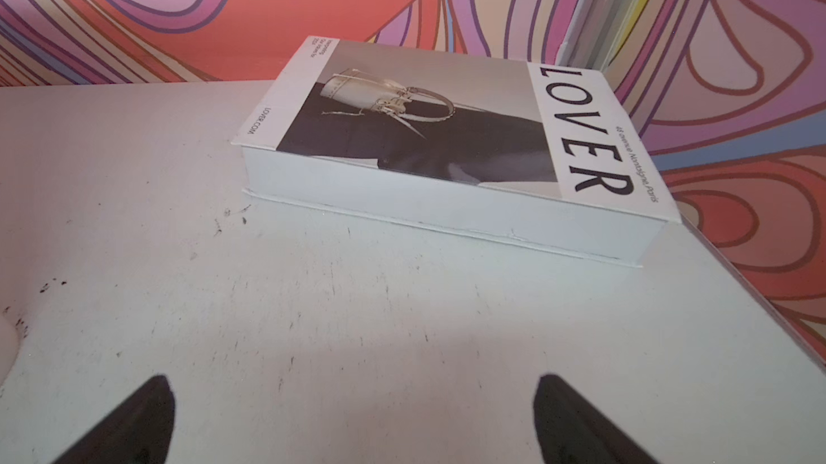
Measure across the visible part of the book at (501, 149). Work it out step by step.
True size ≈ 27.4 cm
Edges: (256, 107), (660, 176)
Size in the image = sqrt((660 - 256)^2 + (176 - 107)^2) = 410 px
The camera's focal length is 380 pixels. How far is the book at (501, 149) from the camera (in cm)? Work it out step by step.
Depth = focal length * true size / size in the image = 380 * 27.4 / 410 = 25.4 cm
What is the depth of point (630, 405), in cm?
18.0
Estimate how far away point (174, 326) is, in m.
0.20
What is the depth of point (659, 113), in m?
0.34
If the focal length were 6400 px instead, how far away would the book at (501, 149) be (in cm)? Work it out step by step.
Depth = focal length * true size / size in the image = 6400 * 27.4 / 410 = 427.7 cm
